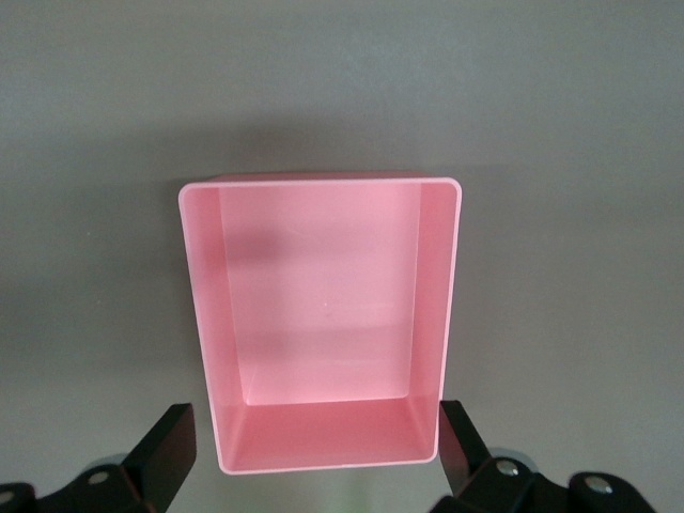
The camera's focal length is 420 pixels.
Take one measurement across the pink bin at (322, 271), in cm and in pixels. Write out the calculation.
True size ~ 24.4 cm
Edge pixels: (197, 326), (449, 314)
Size in pixels = sqrt((449 - 197)**2 + (326 - 314)**2) = 252 px
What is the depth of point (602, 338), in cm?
54.2
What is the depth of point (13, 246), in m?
0.448
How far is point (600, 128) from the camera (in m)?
0.446
